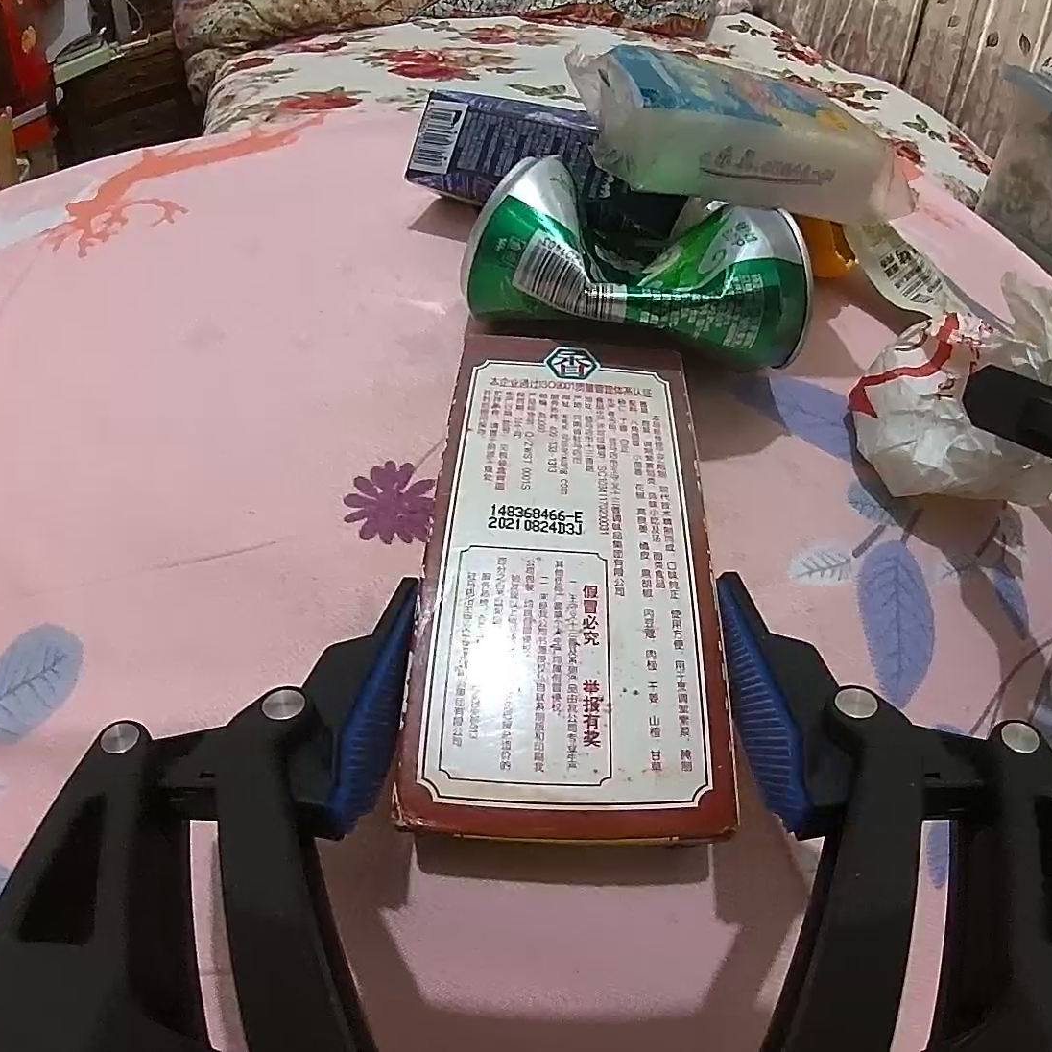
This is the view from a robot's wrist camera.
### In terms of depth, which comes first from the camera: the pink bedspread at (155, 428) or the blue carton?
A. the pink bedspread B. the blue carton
A

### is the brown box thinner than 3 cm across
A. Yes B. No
B

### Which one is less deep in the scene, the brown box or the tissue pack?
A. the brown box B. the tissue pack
A

